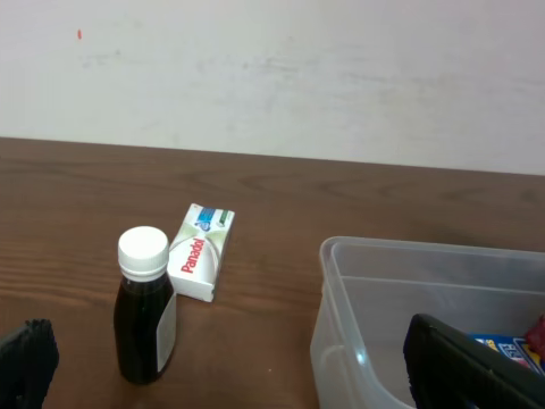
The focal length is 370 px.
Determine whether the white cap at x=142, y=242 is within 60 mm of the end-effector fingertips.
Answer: No
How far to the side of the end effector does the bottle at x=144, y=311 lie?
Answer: Left: 46 mm
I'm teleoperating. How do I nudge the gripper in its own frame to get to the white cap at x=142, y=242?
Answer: Left: 47 mm, down: 44 mm and forward: 116 mm
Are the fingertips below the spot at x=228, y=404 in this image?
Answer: No
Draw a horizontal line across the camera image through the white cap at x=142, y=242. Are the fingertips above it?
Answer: No
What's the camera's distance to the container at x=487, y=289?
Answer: 262 mm
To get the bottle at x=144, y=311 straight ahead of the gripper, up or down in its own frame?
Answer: Down
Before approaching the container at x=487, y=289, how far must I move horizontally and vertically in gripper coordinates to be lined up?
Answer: Right: 191 mm and down: 97 mm
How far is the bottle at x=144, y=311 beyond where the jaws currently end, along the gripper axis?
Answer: 102 mm
